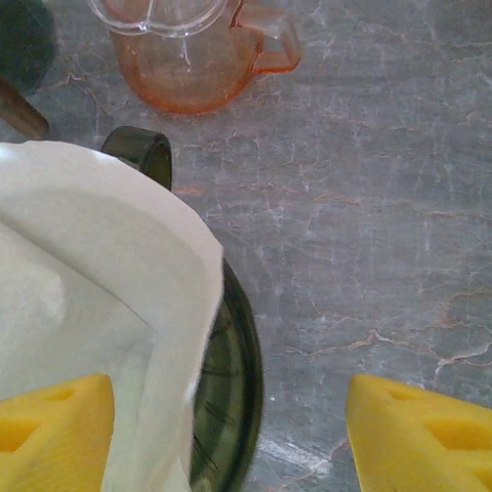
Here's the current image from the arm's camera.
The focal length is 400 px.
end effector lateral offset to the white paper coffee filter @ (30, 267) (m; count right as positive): -0.06
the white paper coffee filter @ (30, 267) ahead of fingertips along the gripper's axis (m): 0.03
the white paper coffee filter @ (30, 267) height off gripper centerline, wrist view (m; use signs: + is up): +0.02
